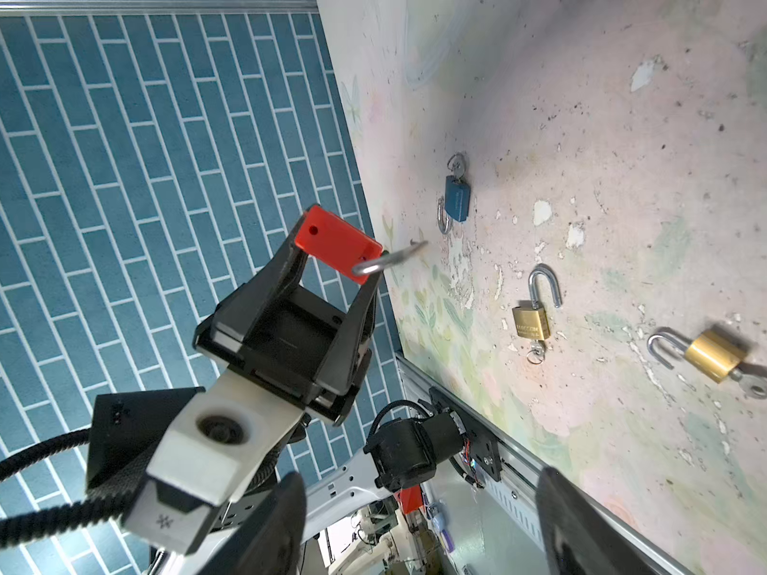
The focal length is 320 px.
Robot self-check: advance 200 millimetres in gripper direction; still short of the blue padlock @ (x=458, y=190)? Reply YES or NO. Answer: YES
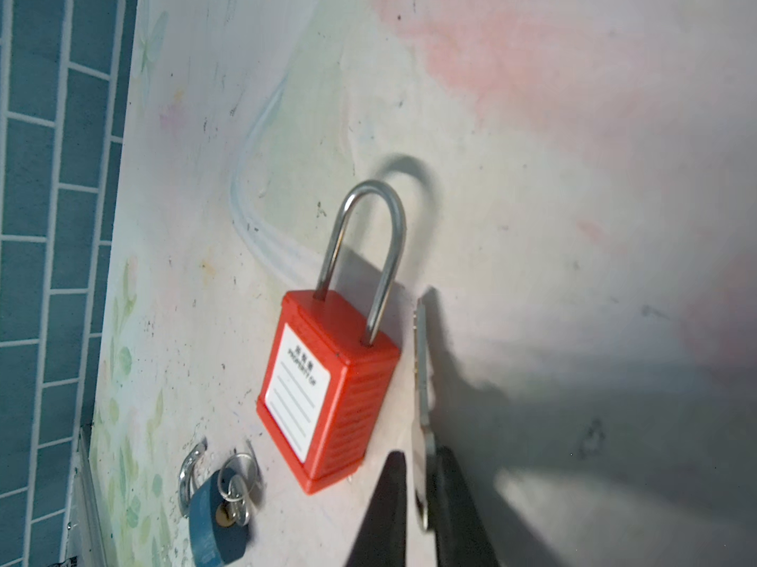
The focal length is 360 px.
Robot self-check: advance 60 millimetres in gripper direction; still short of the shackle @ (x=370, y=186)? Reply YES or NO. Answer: NO
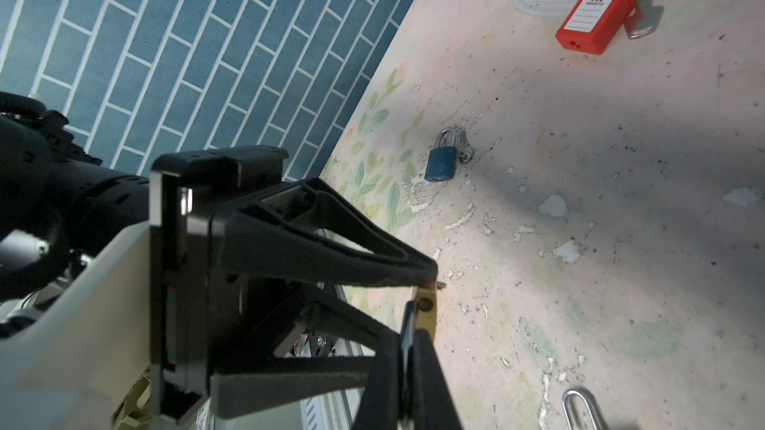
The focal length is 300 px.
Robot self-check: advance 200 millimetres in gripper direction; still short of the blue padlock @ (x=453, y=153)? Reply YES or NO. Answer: YES
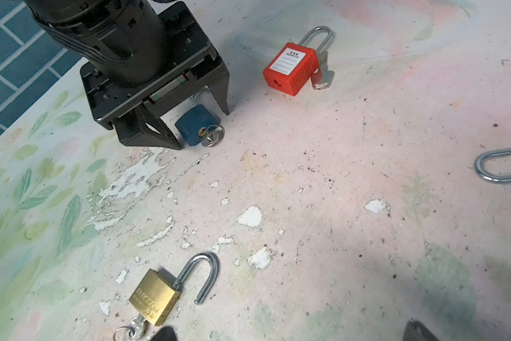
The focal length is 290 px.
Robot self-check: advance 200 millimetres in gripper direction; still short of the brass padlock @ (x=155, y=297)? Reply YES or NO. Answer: NO
